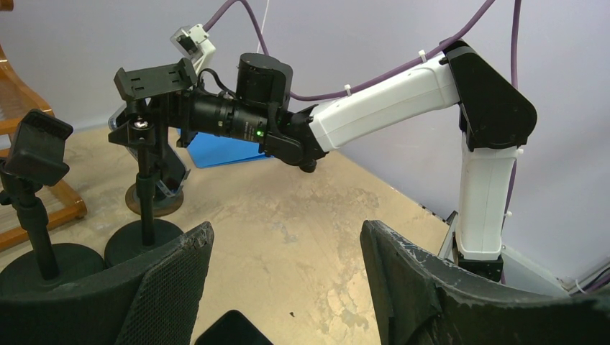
Depth reading at point <531, 72>?
=> Approximately 23.7 in.
please estimate depth for point <37, 35>
=> Approximately 19.4 in.
What distance separates point <29, 49> from the camera?
=> Approximately 19.5 in.
Point <78, 130> or point <39, 259>, farther from camera?
=> Point <78, 130>.
